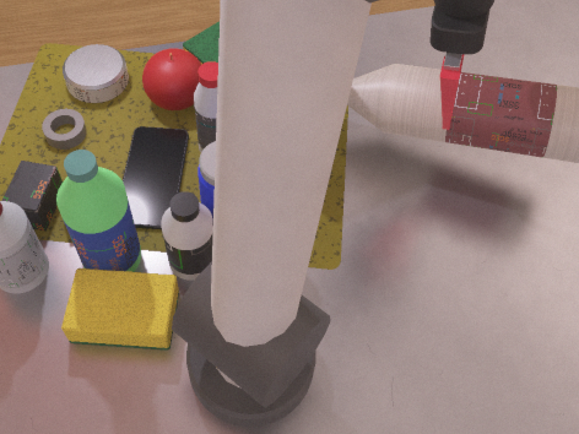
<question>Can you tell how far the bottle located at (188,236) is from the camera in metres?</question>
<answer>around 0.734 m</answer>
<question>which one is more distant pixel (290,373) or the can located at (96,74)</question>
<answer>the can located at (96,74)</answer>
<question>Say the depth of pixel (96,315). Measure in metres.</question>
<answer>around 0.741 m</answer>
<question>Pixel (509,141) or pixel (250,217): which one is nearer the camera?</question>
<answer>pixel (250,217)</answer>
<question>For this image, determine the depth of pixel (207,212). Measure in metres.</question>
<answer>around 0.752 m</answer>
